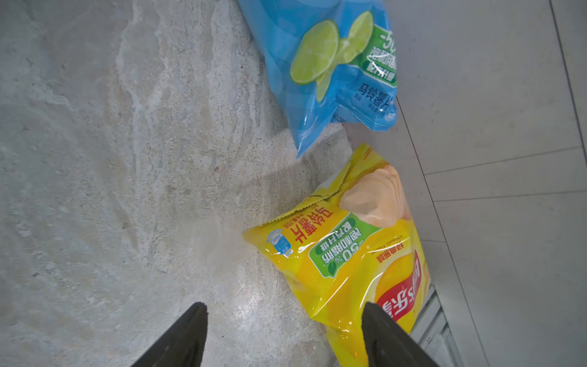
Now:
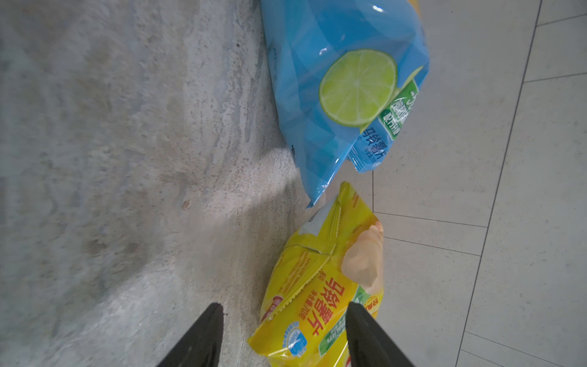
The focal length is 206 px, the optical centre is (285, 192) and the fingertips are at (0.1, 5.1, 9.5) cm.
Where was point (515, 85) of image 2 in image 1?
out of view
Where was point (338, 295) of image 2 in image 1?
[325, 217]
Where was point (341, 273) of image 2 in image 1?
[338, 207]
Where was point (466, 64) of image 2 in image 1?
out of view
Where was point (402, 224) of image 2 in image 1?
[462, 179]
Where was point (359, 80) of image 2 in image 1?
[311, 48]
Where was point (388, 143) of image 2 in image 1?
[388, 91]
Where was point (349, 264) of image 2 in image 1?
[347, 200]
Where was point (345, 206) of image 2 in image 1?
[355, 160]
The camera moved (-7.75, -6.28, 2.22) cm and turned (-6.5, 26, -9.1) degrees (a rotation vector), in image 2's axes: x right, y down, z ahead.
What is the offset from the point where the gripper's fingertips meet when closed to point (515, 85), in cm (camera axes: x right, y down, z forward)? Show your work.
In image 1: out of view, so can't triangulate
Depth by eye ≈ 17.7 cm
Right of the camera ≈ 19.7 cm
Down from the camera ≈ -8.6 cm
Offset = (right, down, depth) - fingertips = (19.7, -8.6, 17.7) - (0.1, 5.1, 9.5) = (19.6, -13.7, 8.2) cm
Is that point where the fingertips would close? no
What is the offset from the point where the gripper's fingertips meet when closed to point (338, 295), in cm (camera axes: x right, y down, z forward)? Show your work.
In image 1: (325, 217)
Lens distortion: small
Corrected for the turn = (325, 217) rotated by (6.5, -26, 9.1) degrees = (227, 192)
Shift in x = 227 - 338 = -111 px
Pixels from centre = 227 - 285 = -58 px
Depth = (focal length × move right - pixels from centre × move ahead) / shift = (206 × (-7.75) - (-58) × 2.22) / (-111) = (-1596.5 - (-128.76)) / (-111) = -1467.74 / (-111) = 13.2 cm
Right of the camera ≈ 3.4 cm
Down from the camera ≈ 6.1 cm
Offset = (right, down, depth) - fingertips = (3.4, 6.1, 13.2) - (0.1, 5.1, 9.5) = (3.3, 1.0, 3.7) cm
Is that point where the fingertips would close? no
